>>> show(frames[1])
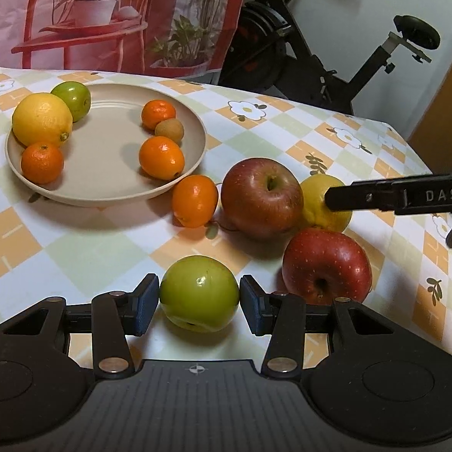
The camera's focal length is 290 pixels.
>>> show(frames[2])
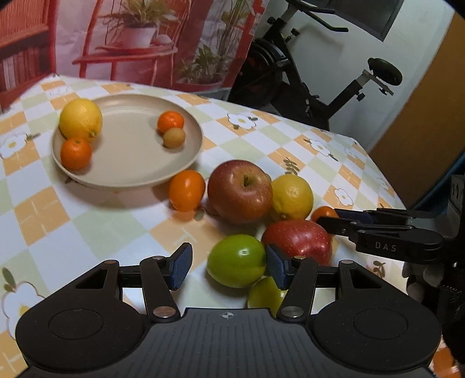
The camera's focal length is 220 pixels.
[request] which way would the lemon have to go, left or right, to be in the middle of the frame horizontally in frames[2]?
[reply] Right.
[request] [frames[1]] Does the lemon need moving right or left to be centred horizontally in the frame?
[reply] Right.
